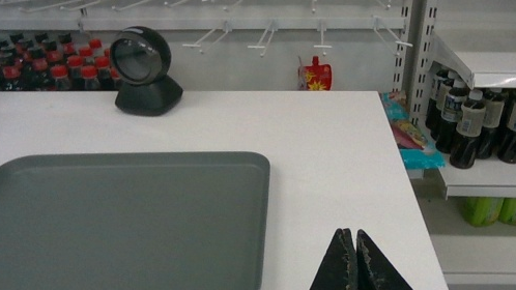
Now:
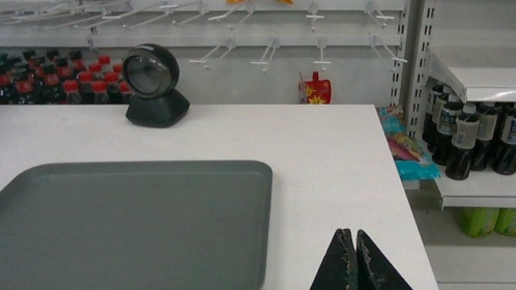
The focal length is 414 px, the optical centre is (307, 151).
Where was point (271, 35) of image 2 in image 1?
[270, 18]
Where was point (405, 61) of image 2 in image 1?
[409, 45]
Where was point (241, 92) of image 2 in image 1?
[239, 77]
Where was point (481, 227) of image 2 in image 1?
[484, 216]
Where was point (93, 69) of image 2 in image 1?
[84, 54]
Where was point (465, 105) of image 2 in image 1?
[472, 91]
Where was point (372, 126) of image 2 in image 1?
[375, 115]
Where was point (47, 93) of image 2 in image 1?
[35, 79]
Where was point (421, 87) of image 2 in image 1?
[425, 72]
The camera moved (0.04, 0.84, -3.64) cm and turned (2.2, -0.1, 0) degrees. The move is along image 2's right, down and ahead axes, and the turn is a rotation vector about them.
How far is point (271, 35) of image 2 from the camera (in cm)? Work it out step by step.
In image 1: (270, 18)
Lens distortion: small
Corrected for the turn = (270, 18) rotated by (-2.2, 0.1, 0) degrees = (271, 35)
Shift in x = 271 − 271 = 0 px, too small to triangulate
Depth by eye ≈ 116.2 cm
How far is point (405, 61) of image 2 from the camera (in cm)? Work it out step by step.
In image 1: (409, 45)
Lens distortion: small
Corrected for the turn = (409, 45) rotated by (-2.2, 0.1, 0) degrees = (409, 62)
Shift in x = 409 − 405 = 4 px, too small to triangulate
Depth by eye ≈ 119.3 cm
